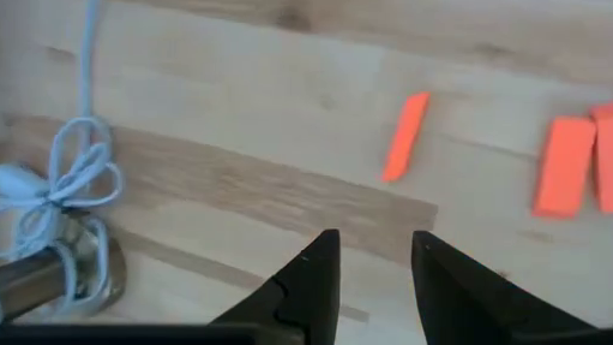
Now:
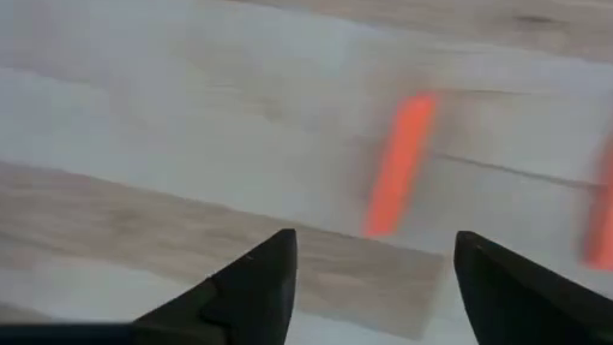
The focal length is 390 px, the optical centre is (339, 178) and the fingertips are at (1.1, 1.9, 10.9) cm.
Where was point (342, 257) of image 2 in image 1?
[365, 204]
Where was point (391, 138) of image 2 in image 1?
[400, 122]
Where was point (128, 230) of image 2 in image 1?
[226, 182]
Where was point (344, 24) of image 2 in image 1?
[377, 49]
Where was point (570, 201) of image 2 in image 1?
[516, 166]
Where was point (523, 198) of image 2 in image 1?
[486, 164]
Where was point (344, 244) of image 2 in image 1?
[367, 194]
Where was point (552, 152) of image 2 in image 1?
[504, 132]
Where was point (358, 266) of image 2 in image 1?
[375, 210]
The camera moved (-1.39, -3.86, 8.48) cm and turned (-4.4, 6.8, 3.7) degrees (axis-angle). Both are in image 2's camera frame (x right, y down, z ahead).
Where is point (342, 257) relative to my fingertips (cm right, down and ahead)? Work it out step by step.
Match in image 1: (365, 204)
Lens distortion: small
Corrected for the turn = (365, 204) rotated by (4.4, -6.8, -3.7) degrees = (319, 174)
Disparity in y = 174 - 257 = -83 px
Pixels from centre = 174 - 178 = -4 px
Depth = (focal length * move down - pixels from centre * move ahead) / disparity = (390 * (-3.86) - (-4) * 8.48) / (-83) = (-1505.4 - (-33.92)) / (-83) = -1471.48 / (-83) = 17.7 cm
Right of the camera = (x - centre x) * depth / focal length = (342 - 339) * 17.7 / 390 = 0.1 cm
Down from the camera = (y - centre y) * depth / focal length = (257 - 178) * 17.7 / 390 = 3.6 cm
From the fingertips = (right, down, depth) - fingertips = (0.1, 3.6, 17.7) - (1.1, 1.9, 10.9) = (-1.0, 1.7, 6.8) cm
Between the fingers? no
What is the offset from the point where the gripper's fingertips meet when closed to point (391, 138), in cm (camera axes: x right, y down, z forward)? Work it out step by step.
Match in image 1: (400, 122)
Lens distortion: small
Corrected for the turn = (400, 122) rotated by (4.4, -6.8, -3.7) degrees = (349, 89)
Disparity in y = 89 - 138 = -49 px
Pixels from centre = 89 - 178 = -89 px
Depth = (focal length * move down - pixels from centre * move ahead) / disparity = (390 * (-3.86) - (-89) * 8.48) / (-49) = (-1505.4 - (-754.72)) / (-49) = -750.68 / (-49) = 15.3 cm
Right of the camera = (x - centre x) * depth / focal length = (391 - 339) * 15.3 / 390 = 2.0 cm
Down from the camera = (y - centre y) * depth / focal length = (138 - 178) * 15.3 / 390 = -1.6 cm
From the fingertips = (right, down, depth) - fingertips = (2.0, -1.6, 15.3) - (1.1, 1.9, 10.9) = (0.9, -3.5, 4.4) cm
Between the fingers? no
